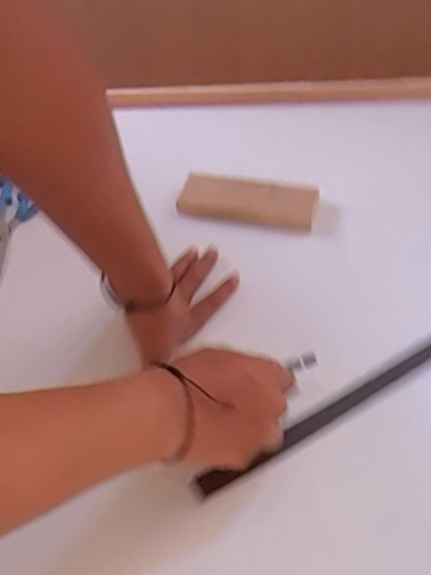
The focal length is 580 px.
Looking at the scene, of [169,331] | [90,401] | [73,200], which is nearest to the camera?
[90,401]

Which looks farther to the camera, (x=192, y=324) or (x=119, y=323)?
(x=119, y=323)

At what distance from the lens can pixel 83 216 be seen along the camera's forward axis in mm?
380

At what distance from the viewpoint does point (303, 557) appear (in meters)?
0.56

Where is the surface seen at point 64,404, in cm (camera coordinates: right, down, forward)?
(-8.1, 6.3, 31.3)

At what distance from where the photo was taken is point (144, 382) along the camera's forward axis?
35.8 cm

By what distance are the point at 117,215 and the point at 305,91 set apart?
464 millimetres

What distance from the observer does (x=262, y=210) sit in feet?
2.02

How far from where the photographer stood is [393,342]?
720 mm

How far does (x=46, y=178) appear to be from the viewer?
34.8cm

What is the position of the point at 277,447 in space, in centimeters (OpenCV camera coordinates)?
(4.7, 12.1, 44.6)

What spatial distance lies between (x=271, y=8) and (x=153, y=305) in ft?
2.32

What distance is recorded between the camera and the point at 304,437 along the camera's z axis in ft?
1.72

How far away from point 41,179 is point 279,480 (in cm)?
35.2

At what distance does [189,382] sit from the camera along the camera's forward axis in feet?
1.24

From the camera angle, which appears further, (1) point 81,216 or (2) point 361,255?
(2) point 361,255

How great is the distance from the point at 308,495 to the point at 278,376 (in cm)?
20.6

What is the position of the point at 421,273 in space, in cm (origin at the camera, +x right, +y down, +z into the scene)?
(24.2, -1.7, 68.3)

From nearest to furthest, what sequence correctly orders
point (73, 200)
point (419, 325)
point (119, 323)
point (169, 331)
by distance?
1. point (73, 200)
2. point (169, 331)
3. point (419, 325)
4. point (119, 323)

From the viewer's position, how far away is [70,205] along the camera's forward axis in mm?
371

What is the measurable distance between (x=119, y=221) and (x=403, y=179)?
1.483 feet

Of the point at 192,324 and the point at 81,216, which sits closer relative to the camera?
the point at 81,216

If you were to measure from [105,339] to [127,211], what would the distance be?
0.44m
